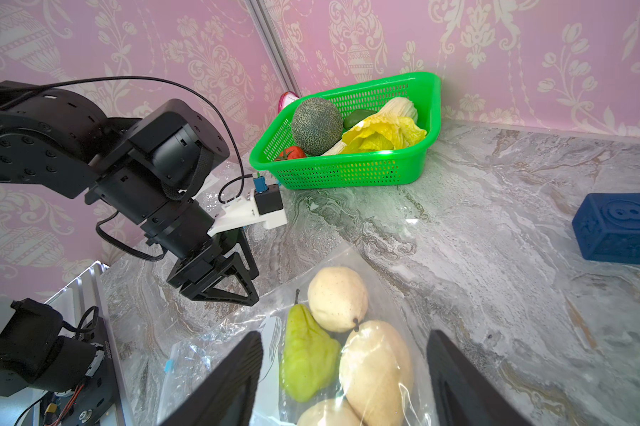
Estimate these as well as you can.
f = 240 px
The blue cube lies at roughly 0.247 metres from the camera.
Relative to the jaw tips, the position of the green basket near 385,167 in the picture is higher.
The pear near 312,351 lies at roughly 0.249 metres from the camera.
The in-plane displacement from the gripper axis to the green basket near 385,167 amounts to 0.071 metres right and 0.036 metres down.
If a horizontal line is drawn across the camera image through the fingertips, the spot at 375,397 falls below it.
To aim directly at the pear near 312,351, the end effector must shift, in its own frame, down.
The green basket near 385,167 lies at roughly 0.410 metres from the camera.
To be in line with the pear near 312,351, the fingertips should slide 0.033 metres left.
